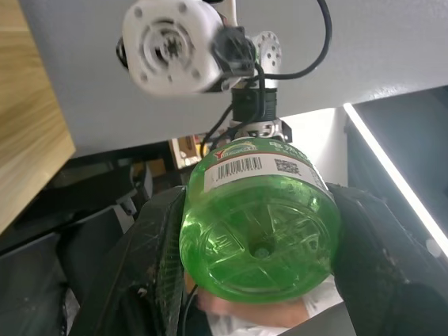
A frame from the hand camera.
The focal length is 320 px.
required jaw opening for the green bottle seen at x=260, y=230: 3.8 cm
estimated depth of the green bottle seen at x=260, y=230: 7.5 cm
